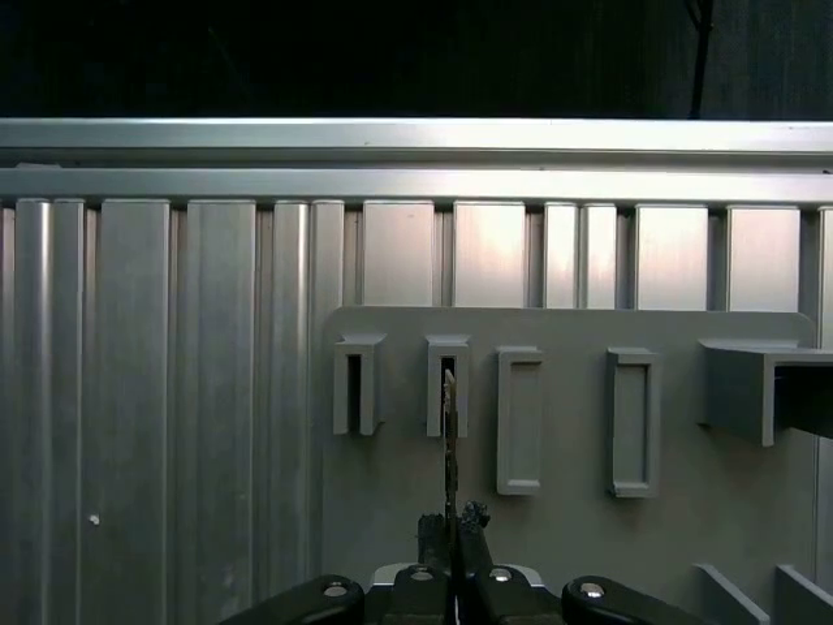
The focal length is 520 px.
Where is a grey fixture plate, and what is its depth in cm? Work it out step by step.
Position in the image: (730, 507)
Edges: (323, 455), (815, 462)
Apparent span = √((815 - 323)² + (462 - 455)²) = 492 px
True span ≈ 20.9 cm
Distance from the camera = focal length · true span / apparent span = 520 · 20.9 / 492 = 22.1 cm
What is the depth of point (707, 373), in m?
0.21
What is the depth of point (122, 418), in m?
0.23
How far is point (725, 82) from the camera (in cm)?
105.5
